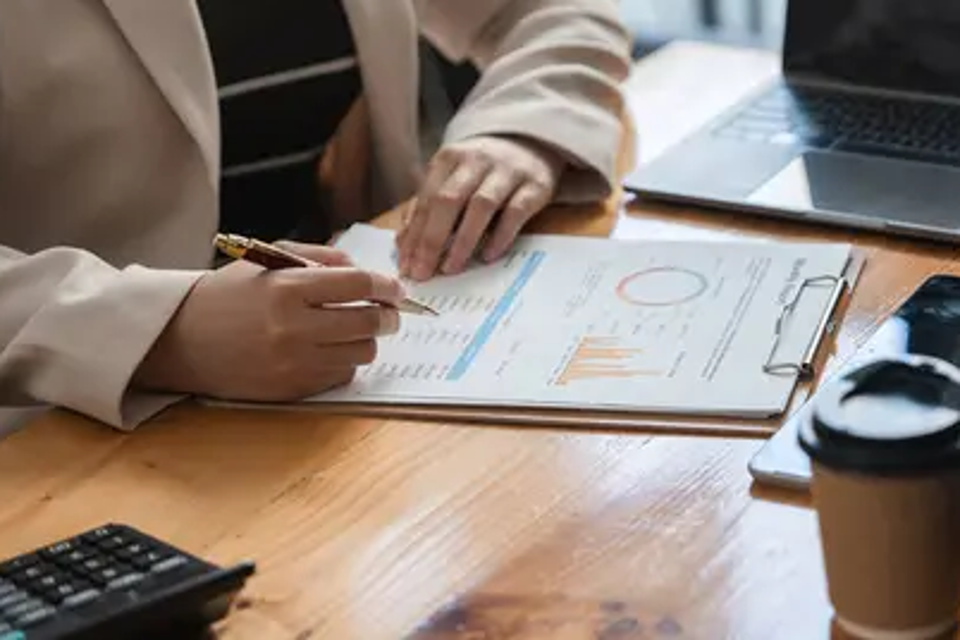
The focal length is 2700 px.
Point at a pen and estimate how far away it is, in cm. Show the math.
Pixel: (290, 263)
Opposite edges: (216, 237), (438, 314)
Span in the image = √((438 − 216)² + (314 − 237)²) = 235 px
Real span ≈ 12.5 cm
Distance = focal length × real span / span in the image = 2700 × 12.5 / 235 = 143.6 cm
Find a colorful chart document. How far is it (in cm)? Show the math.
Pixel: (607, 325)
Opposite edges: (316, 397), (832, 306)
Span in the image = √((832 − 316)² + (397 − 306)²) = 524 px
Real span ≈ 28.6 cm
Distance = focal length × real span / span in the image = 2700 × 28.6 / 524 = 147.4 cm
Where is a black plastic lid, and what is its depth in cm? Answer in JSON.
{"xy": [896, 419], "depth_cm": 114.7}
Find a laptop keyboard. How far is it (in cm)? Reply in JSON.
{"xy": [958, 137], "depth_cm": 169.3}
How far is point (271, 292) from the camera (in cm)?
143.2
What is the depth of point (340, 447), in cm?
138.4
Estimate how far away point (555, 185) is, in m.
1.667
